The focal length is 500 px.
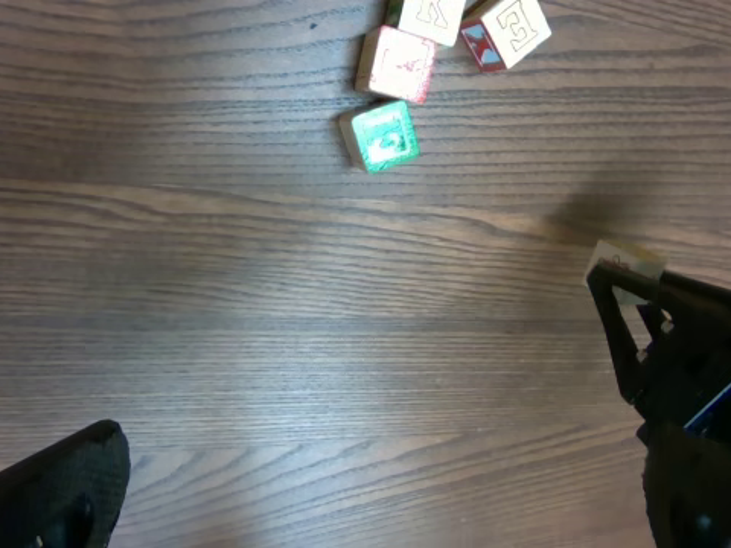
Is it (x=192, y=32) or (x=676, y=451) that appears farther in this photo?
(x=192, y=32)

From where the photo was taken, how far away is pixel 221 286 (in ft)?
0.920

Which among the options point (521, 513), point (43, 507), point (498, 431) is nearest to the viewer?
point (43, 507)

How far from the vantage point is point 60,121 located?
0.775 feet

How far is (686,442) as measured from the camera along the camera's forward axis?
0.081m

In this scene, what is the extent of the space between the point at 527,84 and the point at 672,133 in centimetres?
11.8

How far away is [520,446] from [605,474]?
9.9 cm

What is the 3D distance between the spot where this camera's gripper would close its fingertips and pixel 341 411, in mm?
239

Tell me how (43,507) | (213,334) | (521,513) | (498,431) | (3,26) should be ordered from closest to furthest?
(43,507) → (3,26) → (213,334) → (498,431) → (521,513)

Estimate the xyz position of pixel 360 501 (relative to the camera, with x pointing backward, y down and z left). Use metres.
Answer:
(-0.355, 0.164, 0.004)

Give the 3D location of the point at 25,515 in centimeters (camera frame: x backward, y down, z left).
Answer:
(-6.9, 3.3, 4.7)

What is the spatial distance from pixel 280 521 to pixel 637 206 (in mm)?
329

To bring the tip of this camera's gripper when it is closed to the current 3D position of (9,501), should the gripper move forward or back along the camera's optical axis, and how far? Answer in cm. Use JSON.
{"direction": "back", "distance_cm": 2.9}

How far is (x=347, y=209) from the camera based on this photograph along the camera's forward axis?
0.935 ft

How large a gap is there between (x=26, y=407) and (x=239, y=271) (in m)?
0.137

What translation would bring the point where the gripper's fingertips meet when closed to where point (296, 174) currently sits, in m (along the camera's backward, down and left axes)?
(-0.176, -0.088, 0.039)

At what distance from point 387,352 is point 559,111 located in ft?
0.606

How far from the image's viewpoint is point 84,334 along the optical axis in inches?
10.60

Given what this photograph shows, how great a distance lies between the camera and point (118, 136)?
0.801ft

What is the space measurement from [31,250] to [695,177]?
0.415 metres

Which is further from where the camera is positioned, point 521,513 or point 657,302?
point 521,513

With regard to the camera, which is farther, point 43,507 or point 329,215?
point 329,215

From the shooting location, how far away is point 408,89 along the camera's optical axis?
242 millimetres

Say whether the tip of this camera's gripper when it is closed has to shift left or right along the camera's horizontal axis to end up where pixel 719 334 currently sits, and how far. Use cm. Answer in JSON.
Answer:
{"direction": "right", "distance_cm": 15.7}

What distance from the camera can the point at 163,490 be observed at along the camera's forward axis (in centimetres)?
31.1

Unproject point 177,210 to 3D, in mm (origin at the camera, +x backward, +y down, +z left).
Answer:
(-262, -33, 98)

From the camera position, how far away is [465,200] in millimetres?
302
